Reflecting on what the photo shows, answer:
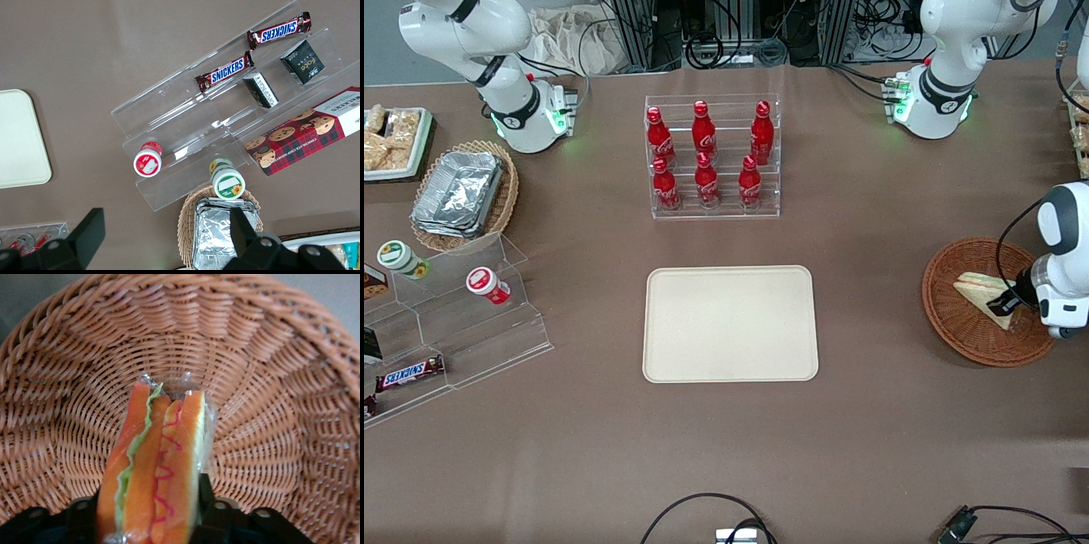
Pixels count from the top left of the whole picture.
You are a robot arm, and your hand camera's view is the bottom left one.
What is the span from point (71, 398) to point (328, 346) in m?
0.188

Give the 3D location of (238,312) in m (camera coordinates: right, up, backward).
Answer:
(0.035, 0.059, -0.143)

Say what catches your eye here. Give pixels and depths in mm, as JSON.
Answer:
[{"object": "wicker", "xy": [272, 381], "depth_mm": 183}, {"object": "sandwich", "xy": [153, 469], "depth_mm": 120}]

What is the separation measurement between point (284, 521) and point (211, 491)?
0.039 m

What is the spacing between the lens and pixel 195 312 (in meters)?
0.152

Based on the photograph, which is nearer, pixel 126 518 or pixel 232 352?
pixel 126 518

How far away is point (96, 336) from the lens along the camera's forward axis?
165 millimetres

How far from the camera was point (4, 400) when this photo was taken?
0.535 ft

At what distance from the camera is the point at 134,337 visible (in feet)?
0.579

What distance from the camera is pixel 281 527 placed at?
9.8cm

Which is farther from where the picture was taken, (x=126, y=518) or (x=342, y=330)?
(x=342, y=330)

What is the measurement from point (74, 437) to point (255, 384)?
15.9 centimetres

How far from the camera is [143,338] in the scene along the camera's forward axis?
0.582 ft

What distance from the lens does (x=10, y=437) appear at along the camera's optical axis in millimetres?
178

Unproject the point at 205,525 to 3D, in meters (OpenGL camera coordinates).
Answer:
(0.010, -0.047, -0.095)

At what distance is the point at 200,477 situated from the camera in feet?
0.475

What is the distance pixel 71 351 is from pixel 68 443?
8.5 centimetres

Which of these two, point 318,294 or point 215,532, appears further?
point 318,294
